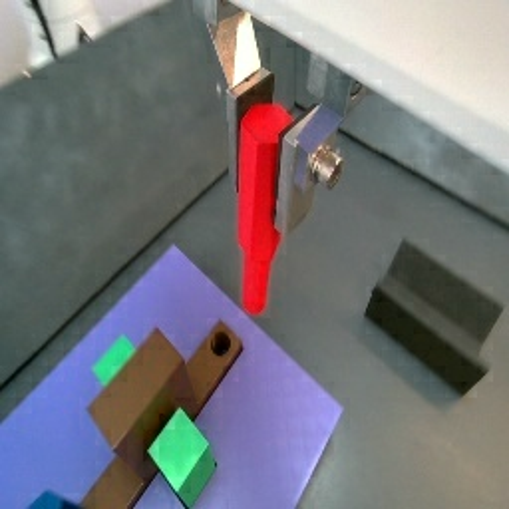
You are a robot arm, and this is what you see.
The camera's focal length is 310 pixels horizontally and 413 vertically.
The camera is 33.7 cm above the table.
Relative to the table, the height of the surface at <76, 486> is 5.4 cm.
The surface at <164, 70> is 11.5 cm above the table.
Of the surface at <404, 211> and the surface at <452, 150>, the surface at <452, 150> is higher.
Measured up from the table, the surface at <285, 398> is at 5.3 cm.
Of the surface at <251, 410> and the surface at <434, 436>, the surface at <434, 436> is lower.
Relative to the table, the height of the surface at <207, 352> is 6.4 cm.
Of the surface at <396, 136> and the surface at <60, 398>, the surface at <396, 136> is lower.
